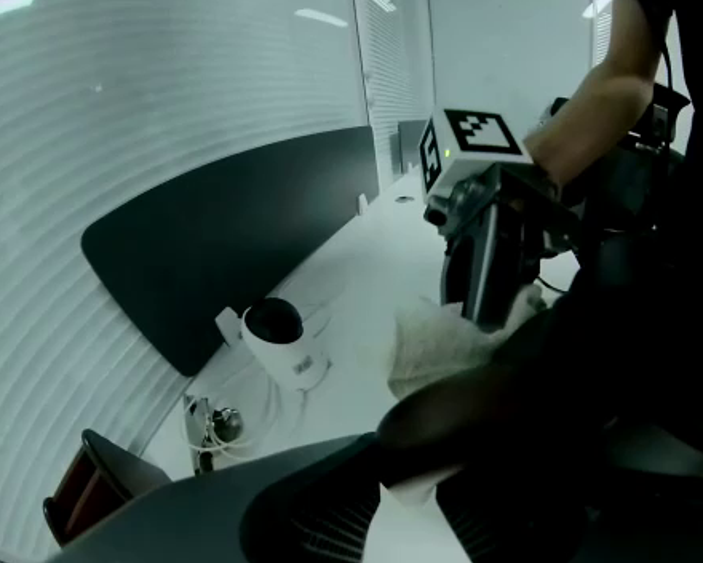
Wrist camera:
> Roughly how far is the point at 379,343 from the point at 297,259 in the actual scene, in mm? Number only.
299
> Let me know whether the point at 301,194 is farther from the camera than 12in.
yes
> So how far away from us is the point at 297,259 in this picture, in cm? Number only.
54.2
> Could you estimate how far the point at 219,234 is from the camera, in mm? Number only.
363
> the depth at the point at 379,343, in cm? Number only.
32.3
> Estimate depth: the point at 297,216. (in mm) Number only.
522
